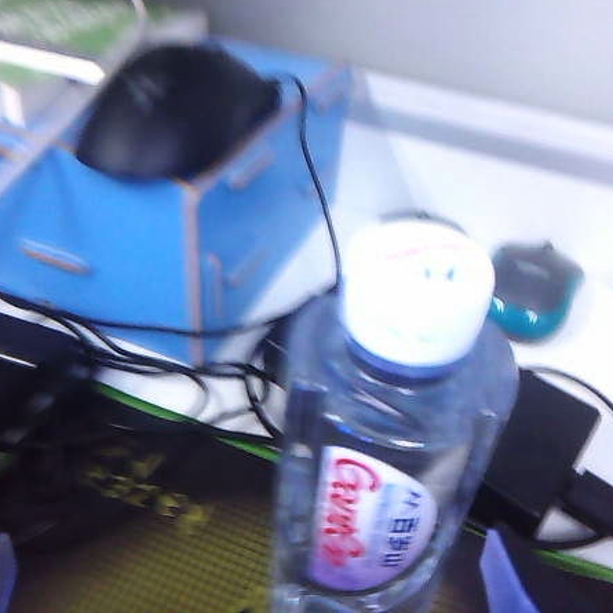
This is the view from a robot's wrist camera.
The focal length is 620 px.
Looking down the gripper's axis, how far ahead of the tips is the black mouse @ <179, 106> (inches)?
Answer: 9.0 in
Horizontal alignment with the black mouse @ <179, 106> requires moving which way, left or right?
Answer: left
